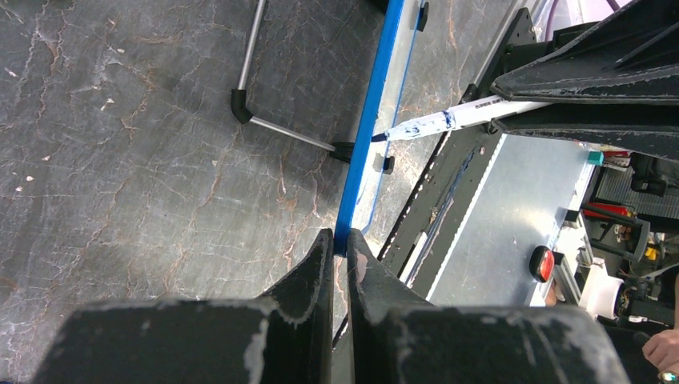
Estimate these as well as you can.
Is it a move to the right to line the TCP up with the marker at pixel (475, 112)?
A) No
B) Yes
B
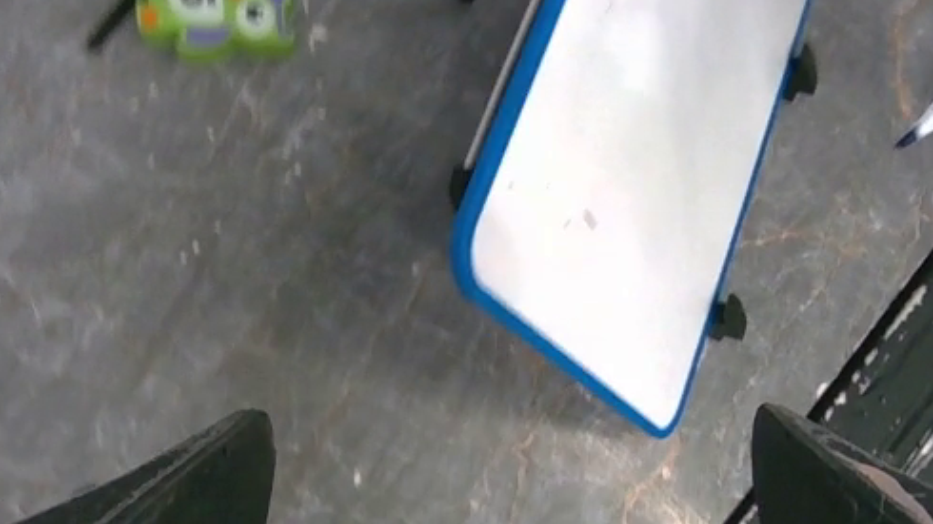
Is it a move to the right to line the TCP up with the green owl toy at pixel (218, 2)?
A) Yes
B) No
B
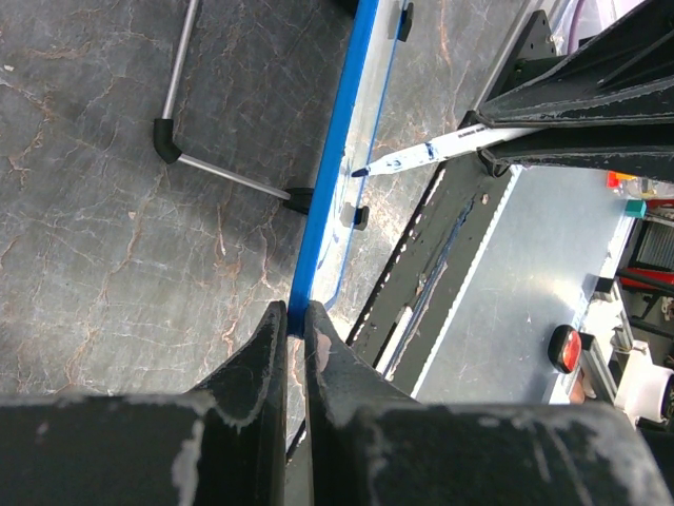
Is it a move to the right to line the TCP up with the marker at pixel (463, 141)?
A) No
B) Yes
B
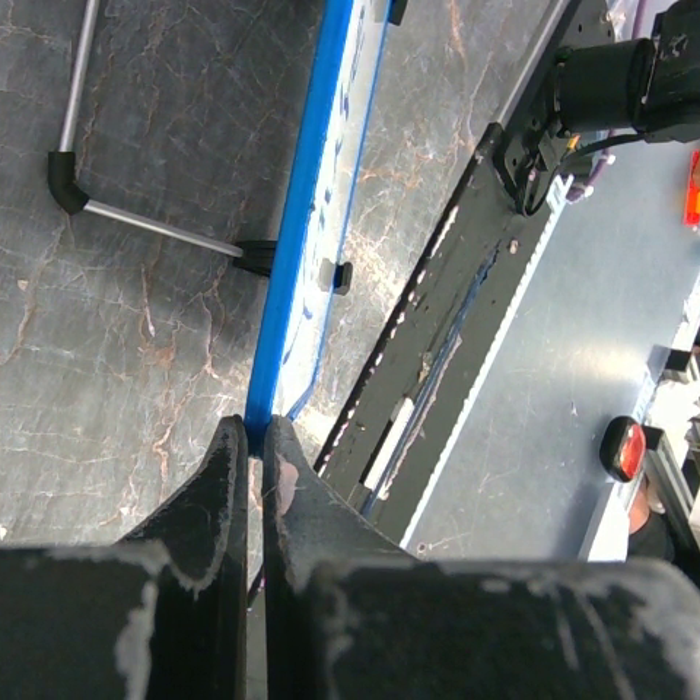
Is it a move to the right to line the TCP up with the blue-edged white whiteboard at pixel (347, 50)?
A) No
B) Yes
B
